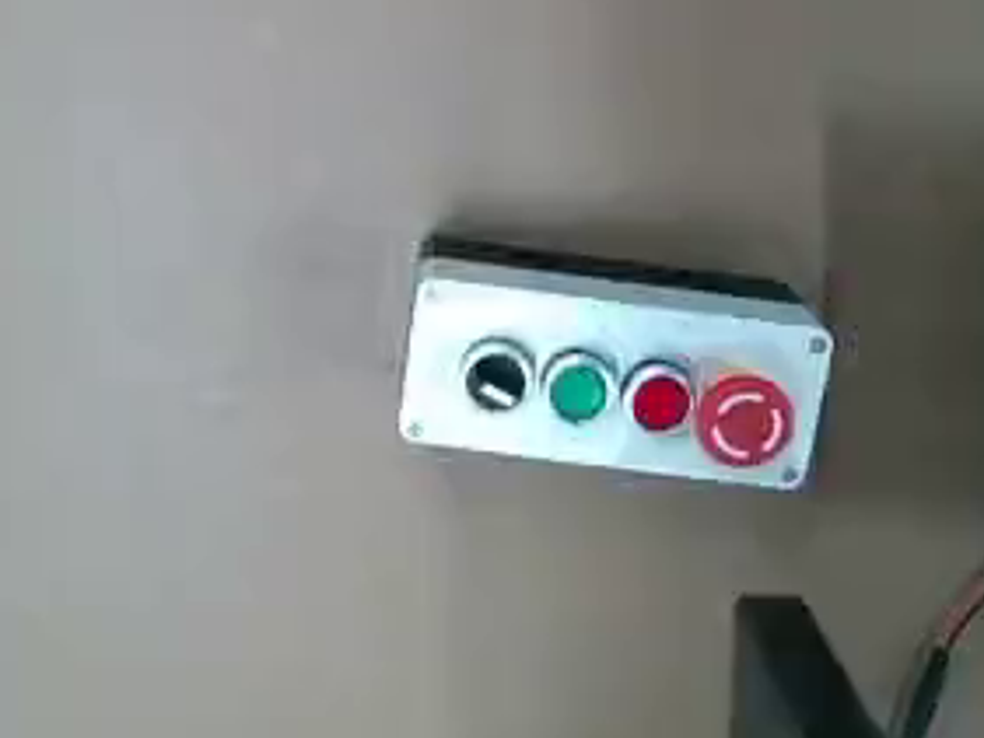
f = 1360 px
**Question:** Depth estimate for the green button at pixel 576,386, please. Give it in mm.
**Answer:** 546 mm.

**Question:** How wide should I open the fingers to get around the emergency-stop button at pixel 740,410 in mm?
**Answer:** 38 mm.

**Question:** In this picture, how far from the camera is the emergency-stop button at pixel 740,410 in mm?
**Answer:** 538 mm.

**Question:** Find the real distance, not the image one, between the emergency-stop button at pixel 740,410 and the green button at pixel 576,386. Give it in mm.
**Answer:** 65 mm.

